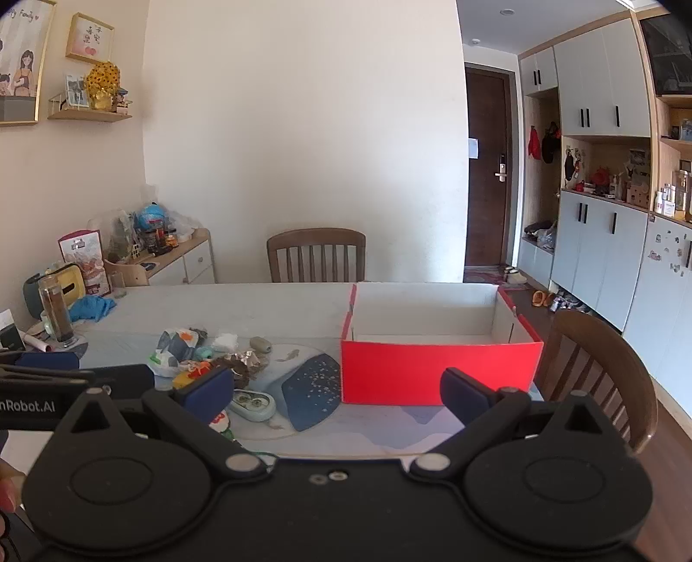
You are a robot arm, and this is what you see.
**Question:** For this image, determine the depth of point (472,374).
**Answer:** 40cm

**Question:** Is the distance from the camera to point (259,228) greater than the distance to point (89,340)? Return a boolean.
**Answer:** True

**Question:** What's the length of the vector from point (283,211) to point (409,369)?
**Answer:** 123cm

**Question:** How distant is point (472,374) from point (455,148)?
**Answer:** 130cm

